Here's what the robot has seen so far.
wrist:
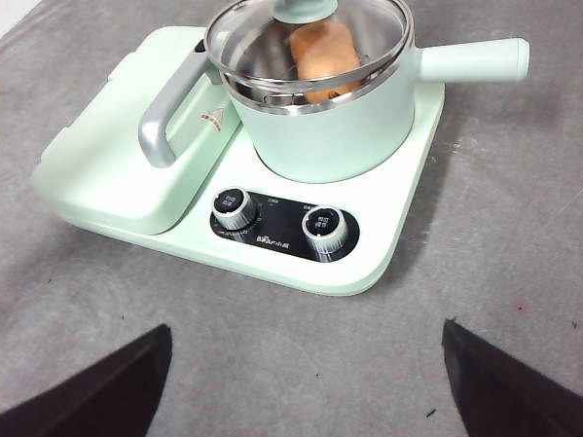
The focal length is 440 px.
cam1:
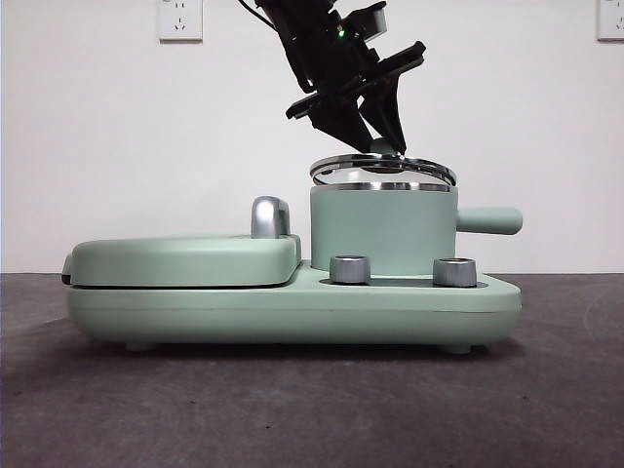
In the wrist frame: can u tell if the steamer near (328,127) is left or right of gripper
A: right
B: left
A
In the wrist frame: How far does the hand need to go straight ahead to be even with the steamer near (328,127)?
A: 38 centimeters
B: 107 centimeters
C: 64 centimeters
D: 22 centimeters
D
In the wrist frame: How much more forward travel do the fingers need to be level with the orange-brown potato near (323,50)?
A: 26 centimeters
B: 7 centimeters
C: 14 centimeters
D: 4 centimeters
A
